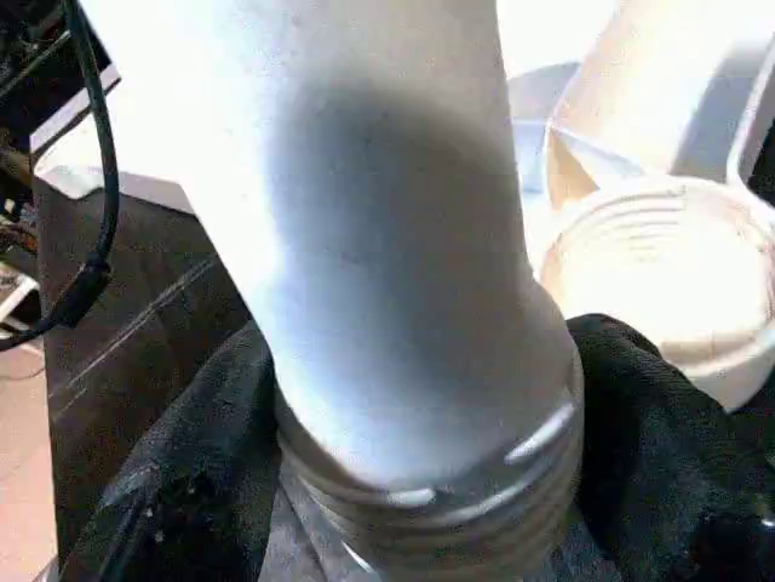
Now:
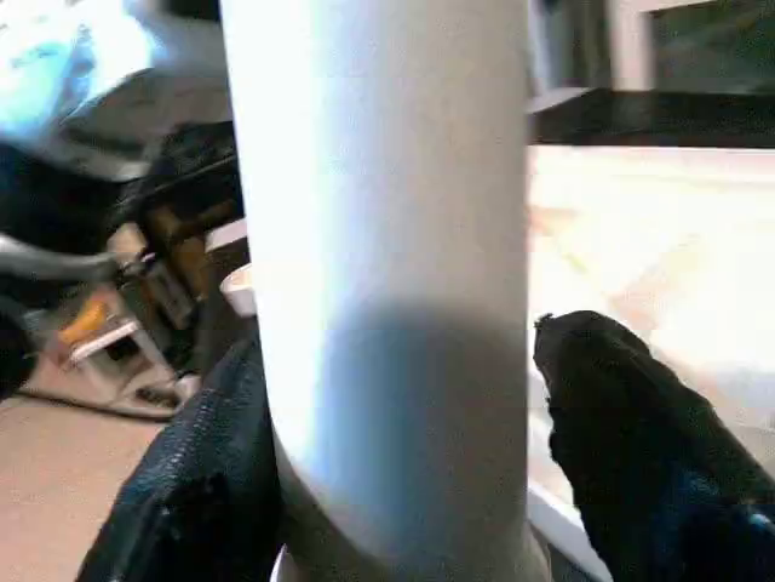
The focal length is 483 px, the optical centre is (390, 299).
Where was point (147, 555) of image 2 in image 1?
on the gripper
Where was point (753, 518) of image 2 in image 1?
on the gripper
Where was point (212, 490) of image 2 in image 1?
on the gripper
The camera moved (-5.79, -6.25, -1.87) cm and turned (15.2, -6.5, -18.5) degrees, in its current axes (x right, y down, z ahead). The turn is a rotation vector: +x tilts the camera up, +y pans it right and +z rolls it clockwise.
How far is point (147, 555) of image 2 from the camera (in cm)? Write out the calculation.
Same point in image 1: it moves with the camera, so can't triangulate
Depth by eye ≈ 5.5 cm
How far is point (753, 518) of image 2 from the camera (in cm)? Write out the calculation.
Same point in image 1: it moves with the camera, so can't triangulate
Depth by eye ≈ 5.5 cm
